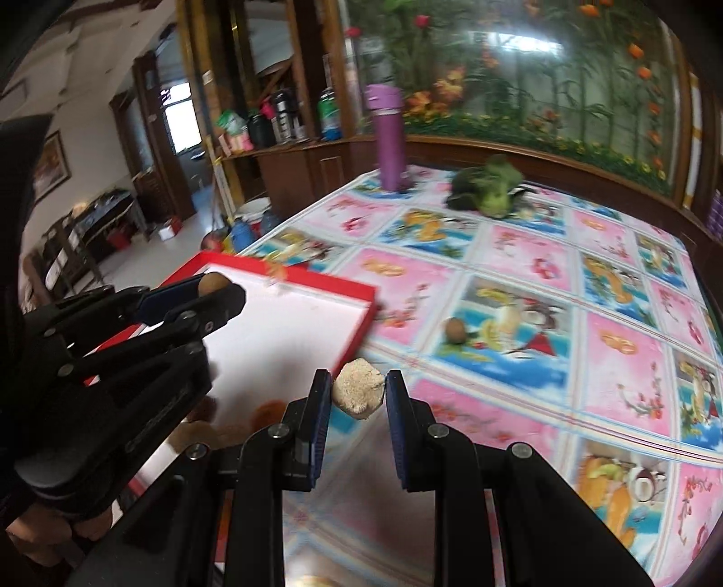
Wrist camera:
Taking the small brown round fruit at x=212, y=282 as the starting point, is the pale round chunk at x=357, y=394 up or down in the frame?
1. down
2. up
1
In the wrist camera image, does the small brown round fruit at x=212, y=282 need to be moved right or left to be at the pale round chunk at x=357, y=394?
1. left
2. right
2
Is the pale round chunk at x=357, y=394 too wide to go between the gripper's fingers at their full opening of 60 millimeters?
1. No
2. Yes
1
